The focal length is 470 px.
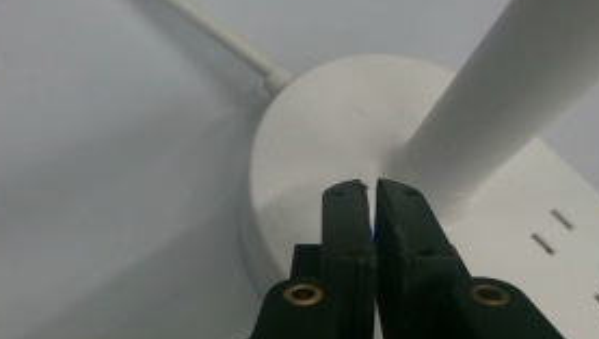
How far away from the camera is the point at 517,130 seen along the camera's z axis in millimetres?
96

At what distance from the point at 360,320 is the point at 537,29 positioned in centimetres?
5.7

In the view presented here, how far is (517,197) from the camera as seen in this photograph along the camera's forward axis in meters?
0.140

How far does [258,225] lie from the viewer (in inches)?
4.76

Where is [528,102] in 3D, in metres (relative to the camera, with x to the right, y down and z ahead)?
(0.044, -0.013, 0.088)

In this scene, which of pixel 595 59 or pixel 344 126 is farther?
pixel 344 126

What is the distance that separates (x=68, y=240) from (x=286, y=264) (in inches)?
2.67

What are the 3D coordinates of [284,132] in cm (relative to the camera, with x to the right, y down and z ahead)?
(-0.4, -1.0, 13.5)

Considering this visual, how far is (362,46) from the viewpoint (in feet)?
0.660

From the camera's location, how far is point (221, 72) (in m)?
0.179

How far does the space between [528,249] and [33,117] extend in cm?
15.9

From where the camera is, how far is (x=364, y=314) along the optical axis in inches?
2.91

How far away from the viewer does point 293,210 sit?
0.407 ft

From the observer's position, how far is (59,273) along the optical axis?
0.438ft

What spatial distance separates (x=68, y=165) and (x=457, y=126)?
0.117 meters

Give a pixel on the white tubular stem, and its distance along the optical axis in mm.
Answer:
(561,50), 77 mm

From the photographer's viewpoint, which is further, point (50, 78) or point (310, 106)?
point (50, 78)

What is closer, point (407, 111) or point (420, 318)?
point (420, 318)
